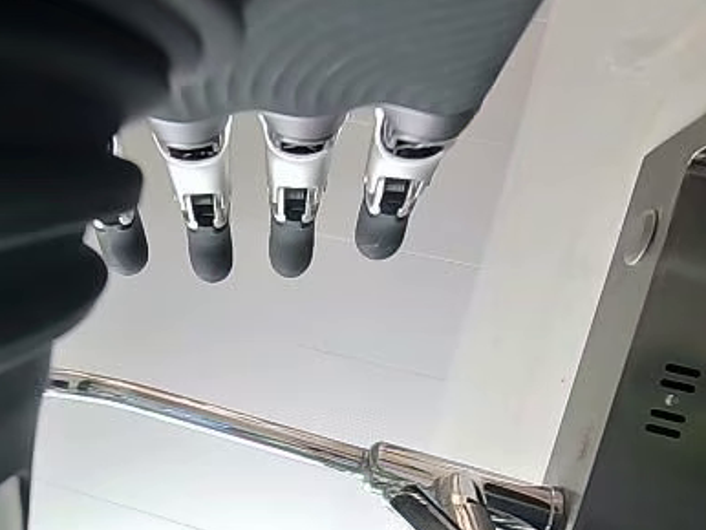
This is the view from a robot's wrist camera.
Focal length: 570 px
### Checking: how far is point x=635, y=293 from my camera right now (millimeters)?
408

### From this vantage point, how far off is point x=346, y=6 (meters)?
0.079

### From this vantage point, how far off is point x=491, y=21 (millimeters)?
89

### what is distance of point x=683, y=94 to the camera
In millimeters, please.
440

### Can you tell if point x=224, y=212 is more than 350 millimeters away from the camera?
No

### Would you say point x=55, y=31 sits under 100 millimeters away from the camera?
Yes

